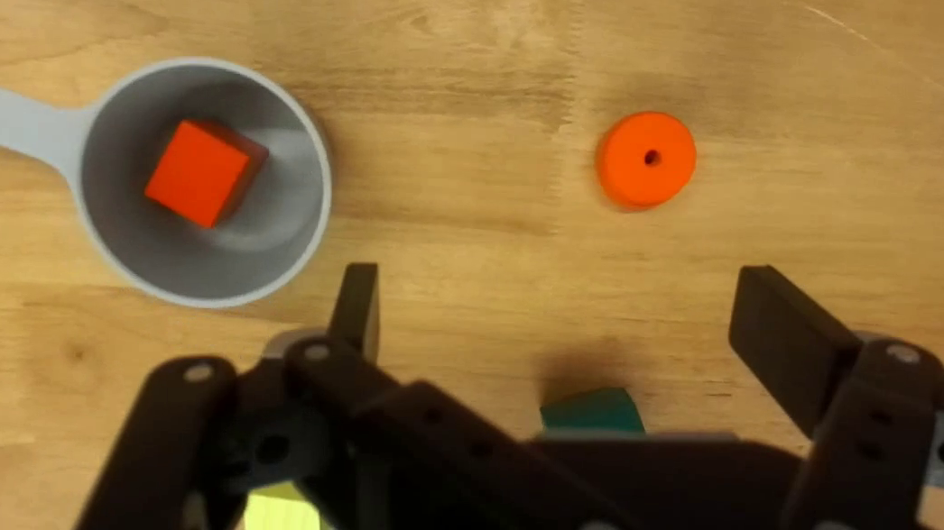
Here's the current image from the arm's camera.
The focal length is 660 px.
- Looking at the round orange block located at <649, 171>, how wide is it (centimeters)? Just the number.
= 4.0
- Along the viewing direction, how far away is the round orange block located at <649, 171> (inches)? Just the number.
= 10.4
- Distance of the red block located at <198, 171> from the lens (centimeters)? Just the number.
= 24.4
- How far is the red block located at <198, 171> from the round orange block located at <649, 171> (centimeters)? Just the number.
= 17.4
